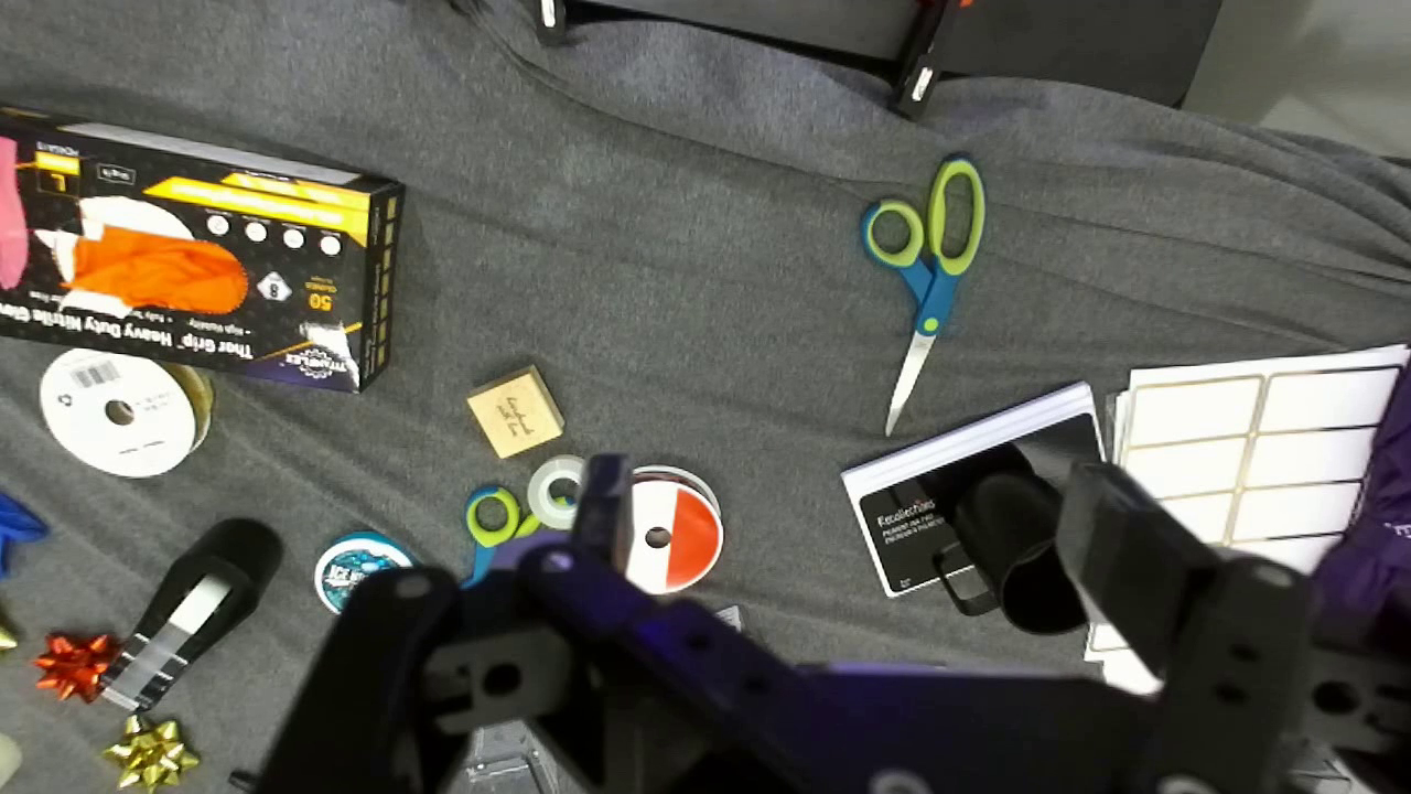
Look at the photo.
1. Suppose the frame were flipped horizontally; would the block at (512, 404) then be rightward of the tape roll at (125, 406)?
No
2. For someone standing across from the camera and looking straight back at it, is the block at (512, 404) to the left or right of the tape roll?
Left
